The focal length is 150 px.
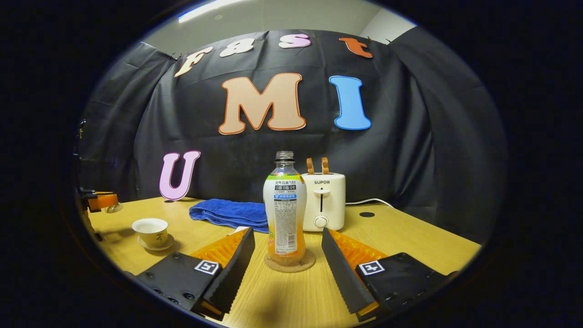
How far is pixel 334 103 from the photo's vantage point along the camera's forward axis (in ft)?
1.86

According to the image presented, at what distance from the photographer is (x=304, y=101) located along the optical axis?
1.896 ft

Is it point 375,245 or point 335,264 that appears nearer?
point 335,264

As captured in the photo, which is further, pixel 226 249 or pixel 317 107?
pixel 317 107

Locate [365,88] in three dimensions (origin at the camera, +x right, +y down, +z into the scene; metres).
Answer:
(0.362, -0.437, 0.543)

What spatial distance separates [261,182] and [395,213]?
0.58 meters

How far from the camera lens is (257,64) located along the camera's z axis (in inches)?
23.37

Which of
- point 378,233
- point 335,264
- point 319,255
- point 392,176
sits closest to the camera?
point 335,264

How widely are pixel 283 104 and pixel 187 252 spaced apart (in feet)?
2.20

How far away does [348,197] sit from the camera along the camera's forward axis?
0.58 metres

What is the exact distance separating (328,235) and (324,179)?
0.21m

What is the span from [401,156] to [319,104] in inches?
17.72

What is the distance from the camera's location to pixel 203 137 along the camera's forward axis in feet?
2.06

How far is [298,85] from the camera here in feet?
1.89

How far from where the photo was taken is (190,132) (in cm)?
62.6

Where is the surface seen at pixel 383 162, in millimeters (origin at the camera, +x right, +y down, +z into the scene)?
(396, -22, 536)

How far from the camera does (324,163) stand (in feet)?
1.44

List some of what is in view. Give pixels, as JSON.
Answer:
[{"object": "water bottle", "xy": [285, 207]}]
